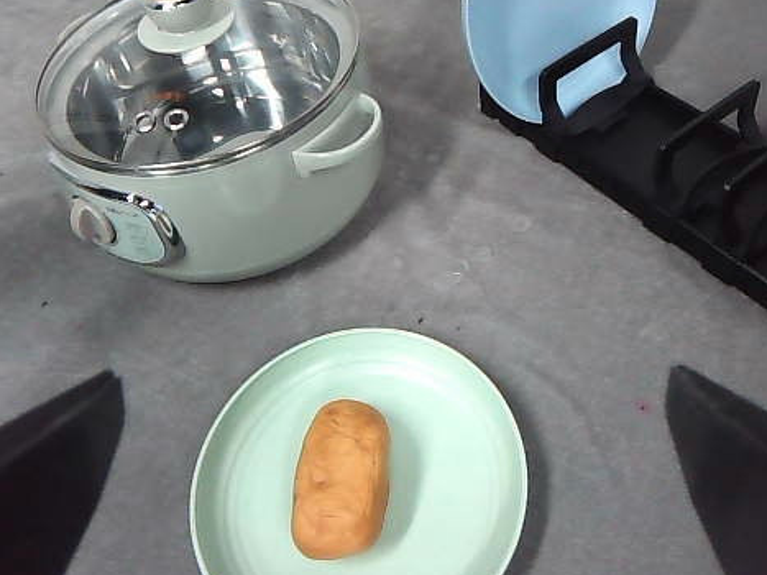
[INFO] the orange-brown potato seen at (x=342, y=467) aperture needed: 2.0 inches
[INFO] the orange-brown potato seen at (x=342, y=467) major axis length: 3.4 inches
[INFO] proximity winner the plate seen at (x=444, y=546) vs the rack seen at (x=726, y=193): the plate
